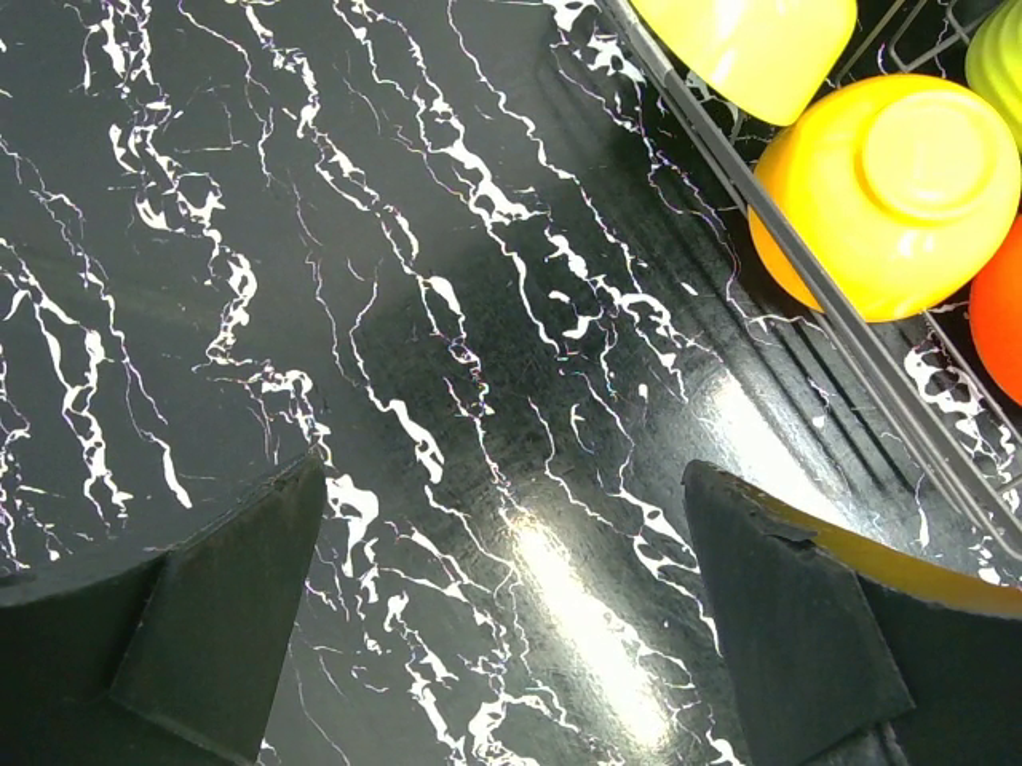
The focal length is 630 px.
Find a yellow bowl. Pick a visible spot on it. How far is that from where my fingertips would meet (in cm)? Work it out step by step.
Where the fingertips would meet: pixel (505, 469), depth ≈ 14.9 cm
Yellow bowl: pixel (896, 176), depth ≈ 24.3 cm
Ahead = object depth − fingertip depth = 24.3 − 14.9 = 9.4 cm
Right of the fingertips ≈ 15.3 cm
Down from the fingertips ≈ -10.3 cm
Distance = √(ahead² + right² + down²) = √(9.4² + 15.3² + (-10.3)²) = 20.7 cm
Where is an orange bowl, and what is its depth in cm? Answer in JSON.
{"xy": [995, 304], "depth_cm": 27.2}
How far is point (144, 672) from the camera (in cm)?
7.4
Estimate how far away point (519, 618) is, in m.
0.336
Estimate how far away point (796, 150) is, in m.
0.270
